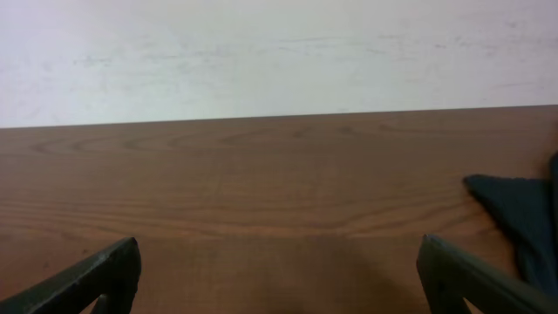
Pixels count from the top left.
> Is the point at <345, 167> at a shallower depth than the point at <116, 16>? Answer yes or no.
yes
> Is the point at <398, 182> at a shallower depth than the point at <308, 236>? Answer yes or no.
no
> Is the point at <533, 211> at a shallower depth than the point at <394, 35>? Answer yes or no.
yes
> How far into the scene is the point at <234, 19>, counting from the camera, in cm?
50.5 cm
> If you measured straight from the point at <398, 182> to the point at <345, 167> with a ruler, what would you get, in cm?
7.8 cm
